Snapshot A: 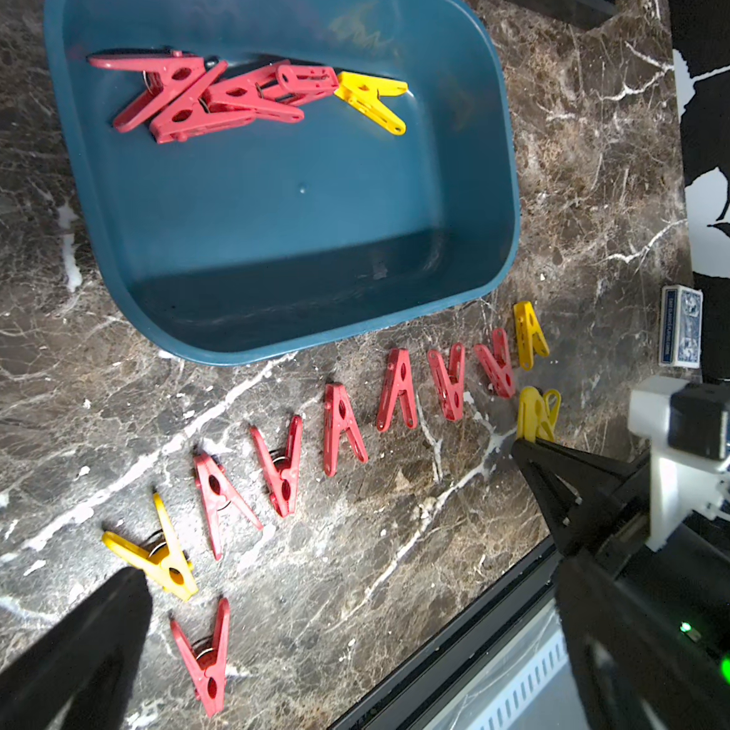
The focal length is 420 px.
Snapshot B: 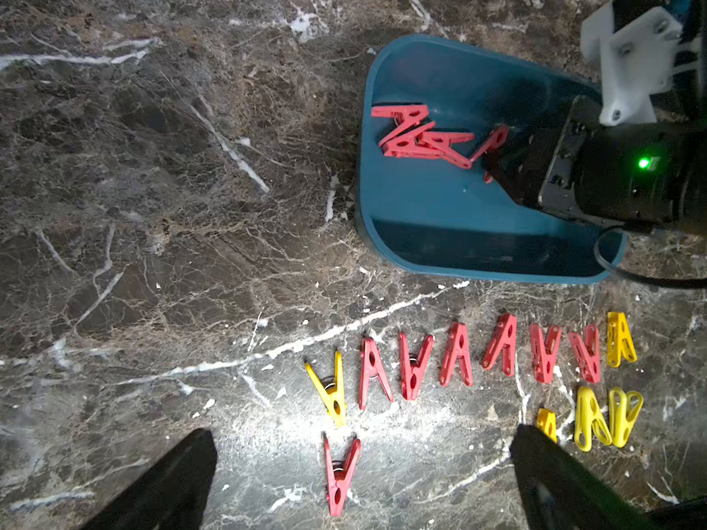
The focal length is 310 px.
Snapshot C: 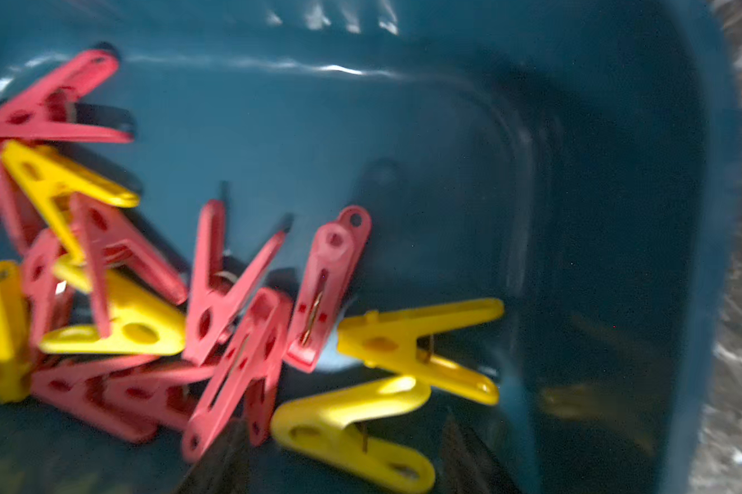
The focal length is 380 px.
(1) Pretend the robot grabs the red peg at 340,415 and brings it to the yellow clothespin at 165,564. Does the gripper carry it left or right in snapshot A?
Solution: Left
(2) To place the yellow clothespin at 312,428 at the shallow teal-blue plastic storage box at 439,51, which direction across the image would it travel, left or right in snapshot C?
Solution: Right
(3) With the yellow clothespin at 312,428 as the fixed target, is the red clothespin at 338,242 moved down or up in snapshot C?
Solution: Down
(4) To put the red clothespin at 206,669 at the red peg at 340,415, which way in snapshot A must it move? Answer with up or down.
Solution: Up
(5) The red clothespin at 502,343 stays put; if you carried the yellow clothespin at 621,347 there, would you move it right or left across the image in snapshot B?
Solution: Left
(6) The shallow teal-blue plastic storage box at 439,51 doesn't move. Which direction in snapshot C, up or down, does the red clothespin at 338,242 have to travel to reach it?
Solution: Up
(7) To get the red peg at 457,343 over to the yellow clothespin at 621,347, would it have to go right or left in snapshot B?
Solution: Right
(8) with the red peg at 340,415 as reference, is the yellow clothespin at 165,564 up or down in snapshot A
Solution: Down
